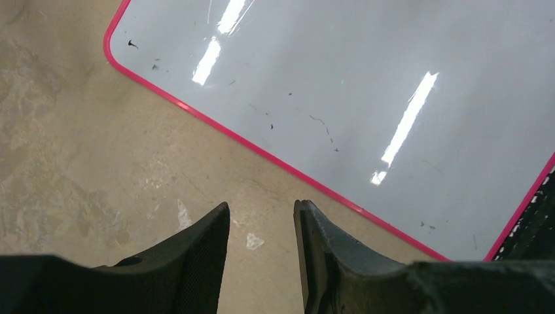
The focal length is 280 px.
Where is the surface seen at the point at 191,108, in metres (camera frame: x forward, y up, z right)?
(0.259, 0.047, -0.083)

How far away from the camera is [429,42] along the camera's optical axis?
25.6cm

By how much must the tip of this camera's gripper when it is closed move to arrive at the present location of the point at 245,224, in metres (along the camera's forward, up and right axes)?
(0.120, -0.037, -0.027)

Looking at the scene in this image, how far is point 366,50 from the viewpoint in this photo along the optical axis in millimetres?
256

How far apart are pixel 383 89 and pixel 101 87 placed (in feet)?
0.858

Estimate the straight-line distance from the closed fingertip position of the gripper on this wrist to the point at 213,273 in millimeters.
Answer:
51

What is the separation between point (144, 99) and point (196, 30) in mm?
79

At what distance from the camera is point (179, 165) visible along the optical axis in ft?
0.865

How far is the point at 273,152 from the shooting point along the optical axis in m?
0.262

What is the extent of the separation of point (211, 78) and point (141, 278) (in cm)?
22.7

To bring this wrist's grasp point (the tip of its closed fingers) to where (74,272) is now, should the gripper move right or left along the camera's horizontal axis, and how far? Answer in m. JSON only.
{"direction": "left", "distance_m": 0.021}

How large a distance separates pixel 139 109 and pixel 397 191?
0.254m

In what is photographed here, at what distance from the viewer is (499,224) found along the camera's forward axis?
0.268 m

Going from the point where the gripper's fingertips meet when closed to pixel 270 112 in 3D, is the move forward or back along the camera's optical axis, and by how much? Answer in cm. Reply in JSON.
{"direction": "forward", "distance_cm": 11.1}

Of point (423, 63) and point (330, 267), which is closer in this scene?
point (330, 267)

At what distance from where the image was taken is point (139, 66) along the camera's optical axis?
0.839ft

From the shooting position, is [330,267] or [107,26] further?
[107,26]

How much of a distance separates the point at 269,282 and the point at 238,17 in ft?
0.821

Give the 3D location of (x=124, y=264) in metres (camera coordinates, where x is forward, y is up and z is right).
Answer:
(0.073, -0.028, -0.041)

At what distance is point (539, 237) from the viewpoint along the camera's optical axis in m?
0.270

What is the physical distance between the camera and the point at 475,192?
0.873 ft

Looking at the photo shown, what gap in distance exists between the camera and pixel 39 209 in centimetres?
26.5

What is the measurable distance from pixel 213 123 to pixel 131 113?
7.8 cm

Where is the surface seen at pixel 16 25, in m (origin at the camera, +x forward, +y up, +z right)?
(0.253, 0.121, -0.241)
